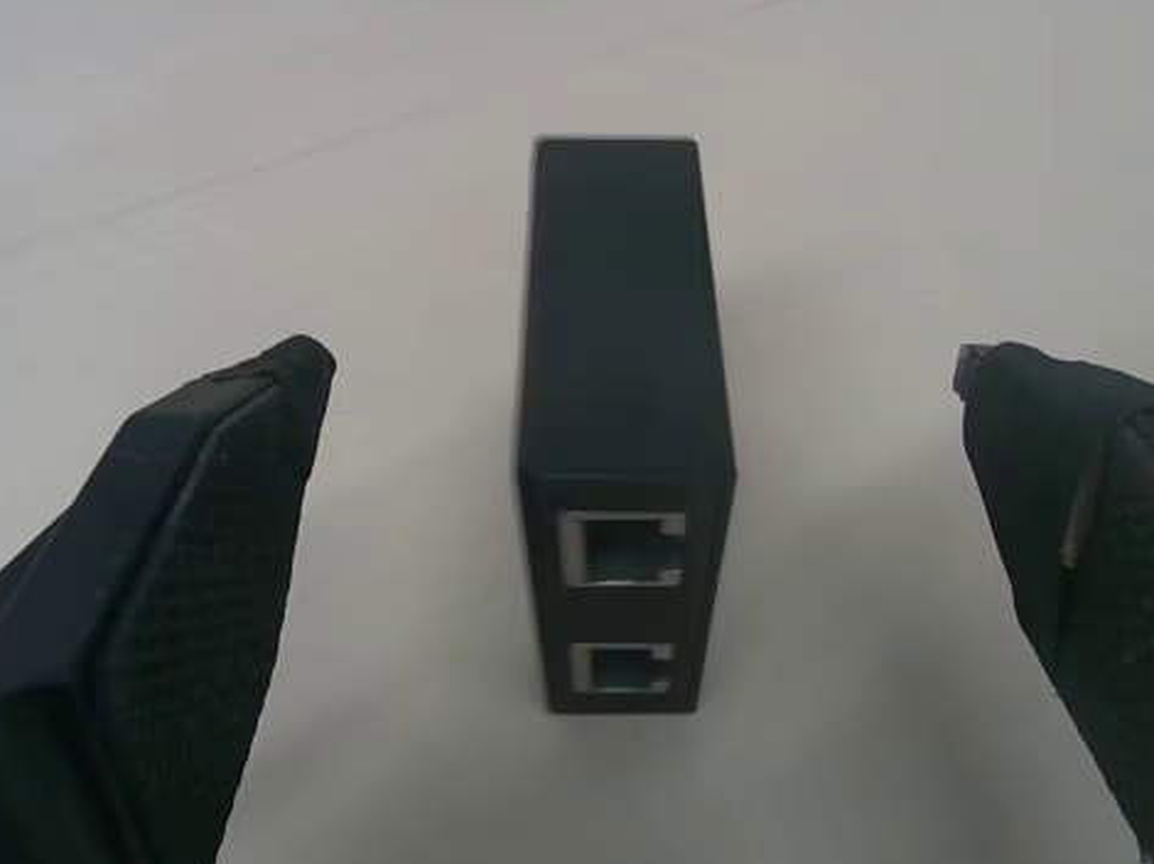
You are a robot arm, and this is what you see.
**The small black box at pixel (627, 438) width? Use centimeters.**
1.9

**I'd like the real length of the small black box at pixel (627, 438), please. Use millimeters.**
67

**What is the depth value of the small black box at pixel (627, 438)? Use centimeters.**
8.7

